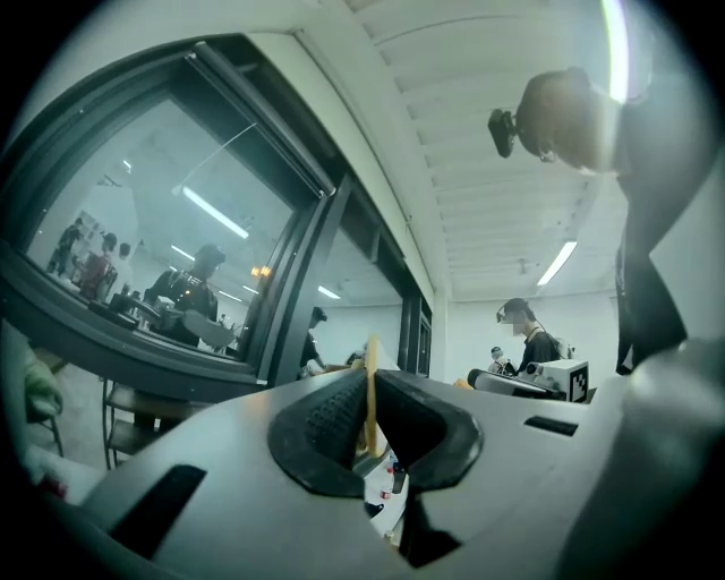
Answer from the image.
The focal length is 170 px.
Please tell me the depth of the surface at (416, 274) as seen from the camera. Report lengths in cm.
190.6
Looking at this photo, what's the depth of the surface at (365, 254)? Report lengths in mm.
1514
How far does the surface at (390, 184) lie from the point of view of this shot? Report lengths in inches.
54.0
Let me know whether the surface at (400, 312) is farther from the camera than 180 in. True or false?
false
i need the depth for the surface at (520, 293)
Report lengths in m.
3.292
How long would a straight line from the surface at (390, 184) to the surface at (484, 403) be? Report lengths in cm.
164.4
